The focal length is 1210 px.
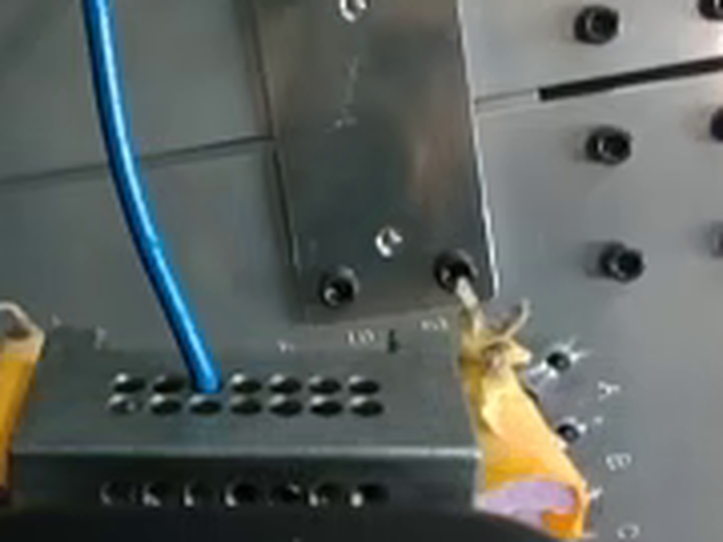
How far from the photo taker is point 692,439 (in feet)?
1.14

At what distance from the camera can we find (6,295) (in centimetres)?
32.8

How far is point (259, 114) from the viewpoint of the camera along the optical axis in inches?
13.15

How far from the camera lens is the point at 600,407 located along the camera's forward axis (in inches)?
13.67

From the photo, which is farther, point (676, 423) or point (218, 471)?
point (676, 423)

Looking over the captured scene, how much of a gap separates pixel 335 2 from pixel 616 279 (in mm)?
107

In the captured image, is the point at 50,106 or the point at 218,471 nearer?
the point at 218,471

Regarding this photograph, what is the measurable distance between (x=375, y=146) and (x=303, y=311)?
50 millimetres

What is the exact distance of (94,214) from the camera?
0.33 meters

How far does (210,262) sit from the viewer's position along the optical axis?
0.34m

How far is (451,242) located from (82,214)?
10.1 centimetres

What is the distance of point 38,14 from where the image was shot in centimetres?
32.4

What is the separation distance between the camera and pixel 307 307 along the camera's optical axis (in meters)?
0.34

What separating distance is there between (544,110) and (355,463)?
238mm

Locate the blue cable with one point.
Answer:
(118, 118)

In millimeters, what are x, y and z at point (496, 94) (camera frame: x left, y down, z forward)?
(-36, -47, 331)

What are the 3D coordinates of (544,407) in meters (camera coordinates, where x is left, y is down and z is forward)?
(-0.052, 0.039, 0.348)

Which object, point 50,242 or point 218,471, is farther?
point 50,242

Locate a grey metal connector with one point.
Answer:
(238, 419)
